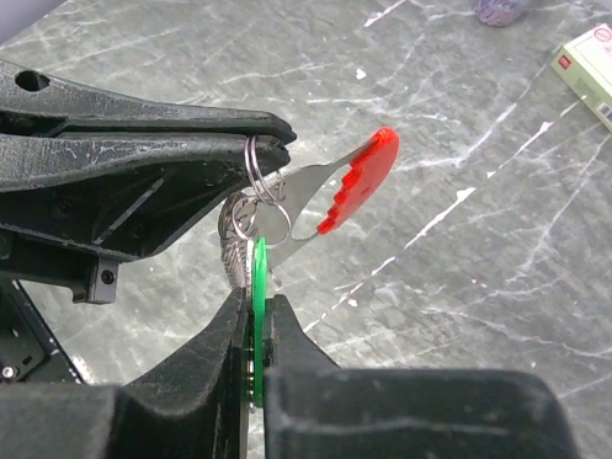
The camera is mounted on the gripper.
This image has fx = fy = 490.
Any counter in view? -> yes
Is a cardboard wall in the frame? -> no
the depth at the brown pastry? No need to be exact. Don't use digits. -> not in the image
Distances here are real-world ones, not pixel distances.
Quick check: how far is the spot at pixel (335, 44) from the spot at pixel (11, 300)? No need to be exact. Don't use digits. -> forty-five centimetres
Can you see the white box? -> yes
